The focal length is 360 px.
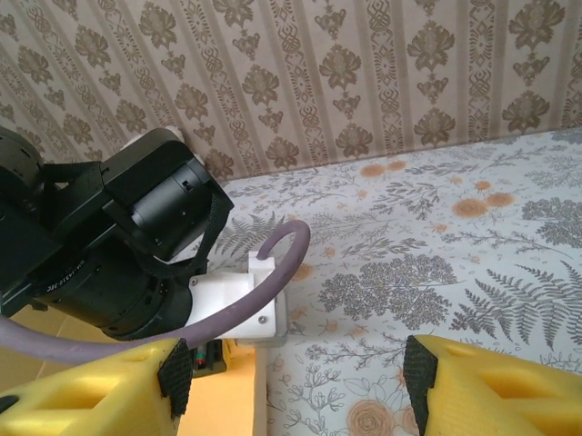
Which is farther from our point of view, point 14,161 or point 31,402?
point 14,161

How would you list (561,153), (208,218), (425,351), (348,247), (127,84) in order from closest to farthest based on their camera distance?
(425,351)
(208,218)
(348,247)
(561,153)
(127,84)

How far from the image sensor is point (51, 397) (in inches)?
2.48

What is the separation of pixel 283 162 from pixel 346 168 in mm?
143

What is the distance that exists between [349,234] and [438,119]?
0.285m

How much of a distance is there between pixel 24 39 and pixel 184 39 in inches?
12.37

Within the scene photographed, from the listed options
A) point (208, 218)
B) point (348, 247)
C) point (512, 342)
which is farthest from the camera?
point (348, 247)

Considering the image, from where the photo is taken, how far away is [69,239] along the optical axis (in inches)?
7.61

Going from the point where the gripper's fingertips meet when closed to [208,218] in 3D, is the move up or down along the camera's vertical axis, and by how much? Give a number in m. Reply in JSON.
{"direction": "up", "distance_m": 0.035}

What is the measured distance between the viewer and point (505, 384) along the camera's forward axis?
0.071 meters

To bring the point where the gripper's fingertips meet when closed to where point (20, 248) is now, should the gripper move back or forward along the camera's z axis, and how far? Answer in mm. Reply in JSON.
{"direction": "forward", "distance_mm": 75}

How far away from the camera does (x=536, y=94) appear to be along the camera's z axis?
56.0 centimetres

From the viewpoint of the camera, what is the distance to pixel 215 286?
0.274 m

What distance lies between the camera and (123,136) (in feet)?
2.439

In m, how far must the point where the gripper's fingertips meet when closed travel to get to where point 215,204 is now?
0.144

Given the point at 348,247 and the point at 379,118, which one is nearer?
the point at 348,247

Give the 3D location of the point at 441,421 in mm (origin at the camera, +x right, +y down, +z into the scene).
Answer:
(31, 43, 74)

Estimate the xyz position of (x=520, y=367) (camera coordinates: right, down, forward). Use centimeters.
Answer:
(4.6, 3.0, 7.1)

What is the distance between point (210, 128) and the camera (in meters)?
0.696

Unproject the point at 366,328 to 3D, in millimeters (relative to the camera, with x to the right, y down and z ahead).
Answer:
(76, 117, 373)

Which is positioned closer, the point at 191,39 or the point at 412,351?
the point at 412,351

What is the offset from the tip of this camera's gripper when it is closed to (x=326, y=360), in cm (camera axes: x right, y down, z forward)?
(3.2, 10.8, 26.4)

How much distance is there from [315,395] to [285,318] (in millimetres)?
117

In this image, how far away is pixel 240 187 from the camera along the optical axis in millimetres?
687

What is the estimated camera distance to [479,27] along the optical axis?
51.7 centimetres

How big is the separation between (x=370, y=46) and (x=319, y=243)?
0.324 m

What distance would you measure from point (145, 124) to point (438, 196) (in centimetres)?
57.2
